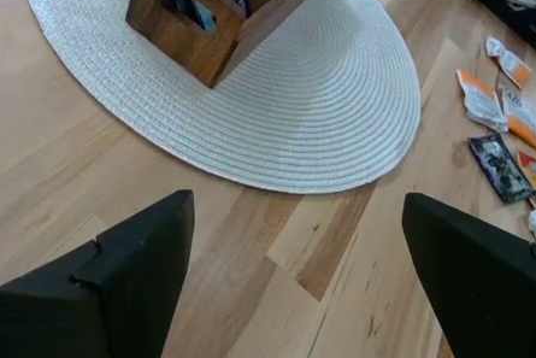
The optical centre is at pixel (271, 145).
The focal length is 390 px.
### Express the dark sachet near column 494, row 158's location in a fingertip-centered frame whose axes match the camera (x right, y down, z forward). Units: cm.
(22.4, -0.5, 29.8)

